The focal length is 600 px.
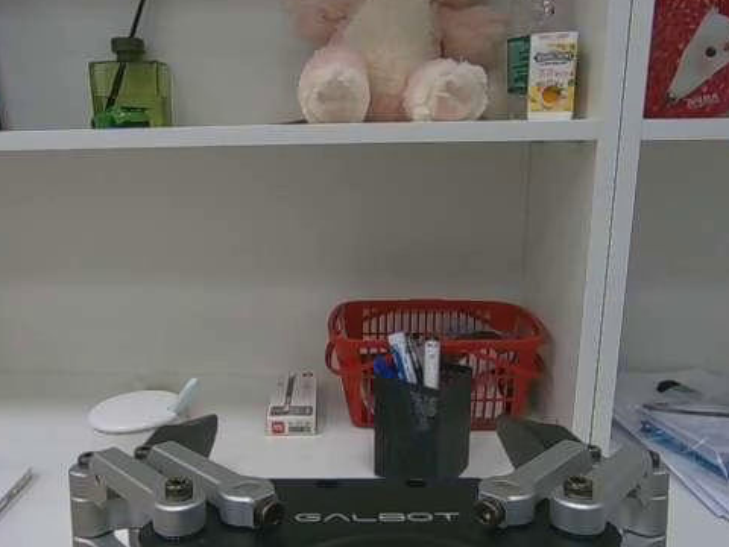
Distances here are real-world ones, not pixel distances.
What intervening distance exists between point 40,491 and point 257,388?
311 millimetres

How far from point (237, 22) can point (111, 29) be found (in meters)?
0.167

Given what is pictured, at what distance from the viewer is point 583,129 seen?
0.555m

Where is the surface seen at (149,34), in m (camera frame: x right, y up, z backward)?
(-0.280, 0.312, -0.769)

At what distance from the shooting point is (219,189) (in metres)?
0.809

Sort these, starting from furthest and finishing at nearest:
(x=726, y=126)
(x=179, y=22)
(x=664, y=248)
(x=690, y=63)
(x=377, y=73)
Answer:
(x=664, y=248) > (x=179, y=22) > (x=690, y=63) > (x=377, y=73) > (x=726, y=126)

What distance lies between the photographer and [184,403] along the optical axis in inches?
17.71

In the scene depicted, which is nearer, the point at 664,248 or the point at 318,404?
the point at 318,404

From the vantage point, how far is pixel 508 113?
2.186ft

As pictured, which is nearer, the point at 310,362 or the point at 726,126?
the point at 726,126

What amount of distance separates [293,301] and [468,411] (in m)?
0.330

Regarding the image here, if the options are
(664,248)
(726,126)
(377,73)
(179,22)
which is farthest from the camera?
(664,248)

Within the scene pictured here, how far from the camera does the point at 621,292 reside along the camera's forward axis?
1.925 ft

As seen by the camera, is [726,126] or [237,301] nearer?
[726,126]

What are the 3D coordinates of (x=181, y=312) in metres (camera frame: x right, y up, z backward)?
(-0.264, -0.056, -0.846)

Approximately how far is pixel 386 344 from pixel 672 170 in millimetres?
453

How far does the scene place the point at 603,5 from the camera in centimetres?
54.8

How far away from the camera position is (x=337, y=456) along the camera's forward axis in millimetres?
639

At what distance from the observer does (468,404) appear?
597 millimetres

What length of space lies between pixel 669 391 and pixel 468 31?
1.579 ft

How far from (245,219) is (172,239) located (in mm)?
108

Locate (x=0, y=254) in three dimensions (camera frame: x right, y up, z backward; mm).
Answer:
(-527, 27, -833)

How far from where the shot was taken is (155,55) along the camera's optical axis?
2.544ft
